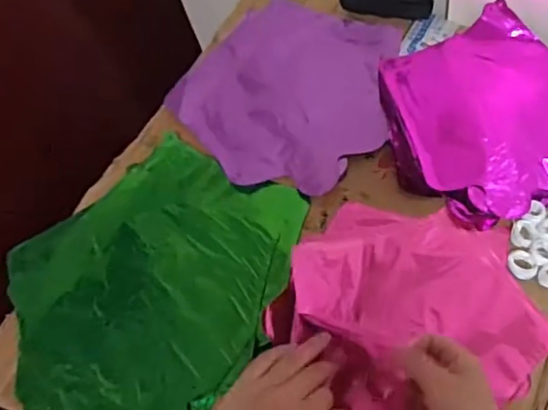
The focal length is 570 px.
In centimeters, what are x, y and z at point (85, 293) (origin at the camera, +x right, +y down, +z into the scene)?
(-16.9, 8.7, 58.1)

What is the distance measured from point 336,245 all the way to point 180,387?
0.597ft

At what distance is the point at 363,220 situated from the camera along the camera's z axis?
0.562 metres

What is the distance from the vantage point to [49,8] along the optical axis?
103.3 centimetres

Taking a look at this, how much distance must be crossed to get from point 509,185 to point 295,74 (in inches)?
10.72

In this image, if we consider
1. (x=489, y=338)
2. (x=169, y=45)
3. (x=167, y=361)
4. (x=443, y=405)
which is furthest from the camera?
(x=169, y=45)

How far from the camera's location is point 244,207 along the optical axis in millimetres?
589

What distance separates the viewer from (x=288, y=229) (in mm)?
568

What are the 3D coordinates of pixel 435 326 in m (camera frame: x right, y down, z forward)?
(0.141, 0.106, 0.479)

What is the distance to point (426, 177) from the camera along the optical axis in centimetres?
56.3

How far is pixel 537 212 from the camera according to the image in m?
0.521

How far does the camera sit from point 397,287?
0.509m

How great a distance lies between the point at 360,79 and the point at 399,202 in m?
0.162

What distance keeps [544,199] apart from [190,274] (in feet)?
1.146

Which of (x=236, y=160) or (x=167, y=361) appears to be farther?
(x=236, y=160)

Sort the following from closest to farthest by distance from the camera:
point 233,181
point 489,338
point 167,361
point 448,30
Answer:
1. point 489,338
2. point 167,361
3. point 233,181
4. point 448,30

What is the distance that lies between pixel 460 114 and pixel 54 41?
0.704 metres

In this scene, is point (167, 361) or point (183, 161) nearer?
point (167, 361)

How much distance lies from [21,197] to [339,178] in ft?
2.216

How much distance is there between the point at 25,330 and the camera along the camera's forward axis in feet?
1.893

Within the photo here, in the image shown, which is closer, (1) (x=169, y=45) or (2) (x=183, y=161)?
(2) (x=183, y=161)

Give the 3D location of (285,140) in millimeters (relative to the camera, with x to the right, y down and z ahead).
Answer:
(17, -65, 627)

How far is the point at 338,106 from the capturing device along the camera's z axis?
0.637 metres
